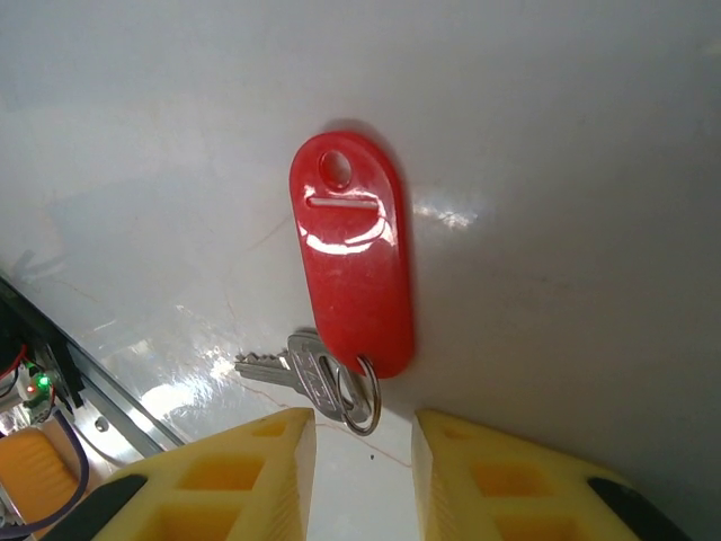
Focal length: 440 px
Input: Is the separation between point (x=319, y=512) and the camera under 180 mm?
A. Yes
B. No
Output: A. Yes
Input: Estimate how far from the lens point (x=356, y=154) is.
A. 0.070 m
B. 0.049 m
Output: A. 0.070 m
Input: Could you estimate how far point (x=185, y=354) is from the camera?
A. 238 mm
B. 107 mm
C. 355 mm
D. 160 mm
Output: D. 160 mm
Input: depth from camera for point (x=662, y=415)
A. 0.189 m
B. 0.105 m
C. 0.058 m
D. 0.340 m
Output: C. 0.058 m
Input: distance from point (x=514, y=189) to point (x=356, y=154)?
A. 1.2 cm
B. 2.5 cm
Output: B. 2.5 cm
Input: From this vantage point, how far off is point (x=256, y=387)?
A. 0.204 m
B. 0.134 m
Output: B. 0.134 m
